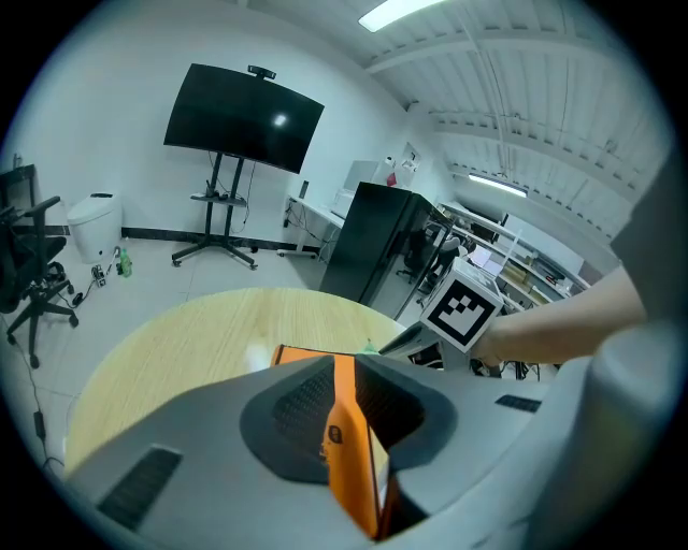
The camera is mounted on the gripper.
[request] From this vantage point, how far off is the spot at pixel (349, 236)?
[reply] I'd estimate 116.7 centimetres.
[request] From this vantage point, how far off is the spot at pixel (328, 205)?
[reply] I'd estimate 334.0 centimetres.
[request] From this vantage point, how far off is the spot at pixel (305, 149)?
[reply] I'd estimate 194.4 centimetres.
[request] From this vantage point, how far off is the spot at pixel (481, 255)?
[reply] I'd estimate 421.9 centimetres.
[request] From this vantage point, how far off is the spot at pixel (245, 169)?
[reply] I'd estimate 212.6 centimetres.
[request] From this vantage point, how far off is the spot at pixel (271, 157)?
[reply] I'd estimate 176.7 centimetres.
